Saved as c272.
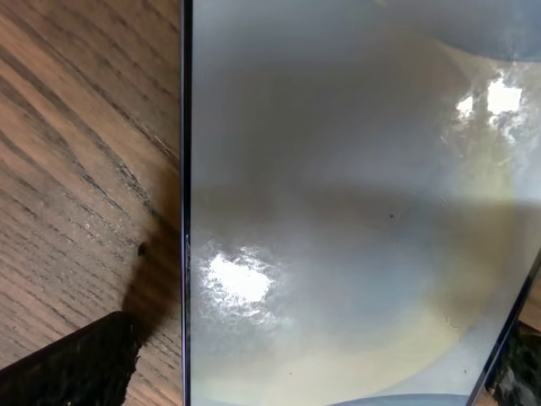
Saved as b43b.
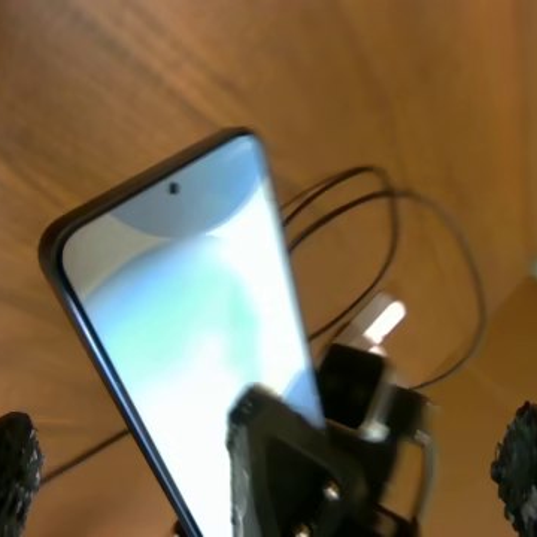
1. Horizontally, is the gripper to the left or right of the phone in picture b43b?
right
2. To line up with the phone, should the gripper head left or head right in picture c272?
right
